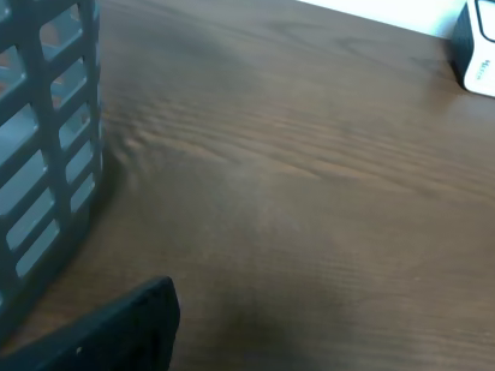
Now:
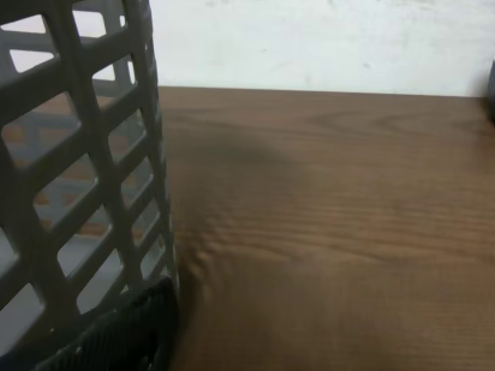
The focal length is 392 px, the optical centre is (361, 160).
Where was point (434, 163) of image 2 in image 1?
[387, 94]
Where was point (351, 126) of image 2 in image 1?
[309, 40]
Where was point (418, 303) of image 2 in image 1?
[351, 221]
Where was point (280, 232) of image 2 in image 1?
[220, 133]
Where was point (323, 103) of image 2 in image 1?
[283, 10]
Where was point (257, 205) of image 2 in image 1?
[198, 102]
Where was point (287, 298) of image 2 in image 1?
[220, 199]
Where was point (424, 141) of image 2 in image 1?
[382, 70]
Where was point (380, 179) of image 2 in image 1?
[331, 99]
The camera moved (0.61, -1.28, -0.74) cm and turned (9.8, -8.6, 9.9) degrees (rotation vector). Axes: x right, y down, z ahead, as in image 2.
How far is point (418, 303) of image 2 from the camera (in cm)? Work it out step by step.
Same point in image 1: (351, 221)
Lens distortion: small
Without the rotation = (351, 221) rotated by (-9.8, 8.6, -9.9) degrees = (428, 289)
Disparity in y = 289 - 303 = -14 px
Pixels from centre = 289 - 160 = 129 px
Depth = (focal length * move down - pixels from centre * move ahead) / disparity = (392 * (-1.28) - 129 * (-0.74)) / (-14) = (-501.76 - (-95.46)) / (-14) = -406.3 / (-14) = 29.0 cm
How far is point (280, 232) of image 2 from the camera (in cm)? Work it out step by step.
Same point in image 1: (220, 133)
Lens distortion: small
Without the rotation = (220, 133) rotated by (-9.8, 8.6, -9.9) degrees = (286, 219)
Disparity in y = 219 - 232 = -13 px
Pixels from centre = 219 - 160 = 59 px
Depth = (focal length * move down - pixels from centre * move ahead) / disparity = (392 * (-1.28) - 59 * (-0.74)) / (-13) = (-501.76 - (-43.66)) / (-13) = -458.1 / (-13) = 35.2 cm
